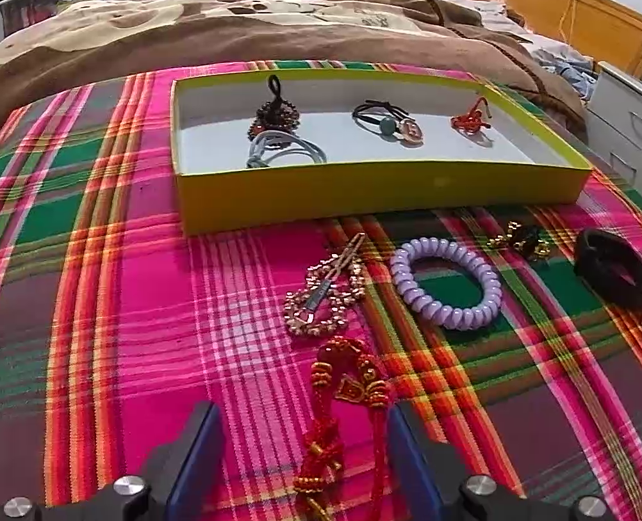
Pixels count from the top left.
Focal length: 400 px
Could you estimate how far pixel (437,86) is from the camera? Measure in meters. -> About 0.325 meters.
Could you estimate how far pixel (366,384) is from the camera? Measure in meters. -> About 0.132 meters.
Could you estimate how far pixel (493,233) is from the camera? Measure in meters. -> About 0.211 meters.
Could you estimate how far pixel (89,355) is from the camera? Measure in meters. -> About 0.128 meters.
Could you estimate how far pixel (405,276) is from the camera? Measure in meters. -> About 0.167 meters.
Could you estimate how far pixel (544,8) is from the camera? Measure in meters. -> About 1.279 meters.
